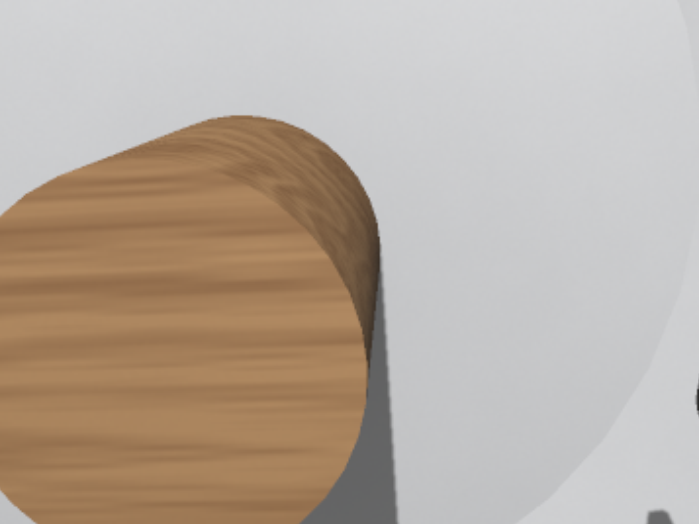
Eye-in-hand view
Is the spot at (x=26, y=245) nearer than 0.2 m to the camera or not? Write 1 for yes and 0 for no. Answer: 1
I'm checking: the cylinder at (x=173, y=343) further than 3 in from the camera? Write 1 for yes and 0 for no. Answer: 1
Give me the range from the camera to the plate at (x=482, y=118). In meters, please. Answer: About 0.143 m
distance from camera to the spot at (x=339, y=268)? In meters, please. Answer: About 0.092 m
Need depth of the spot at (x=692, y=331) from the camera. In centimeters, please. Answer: About 14.7 cm
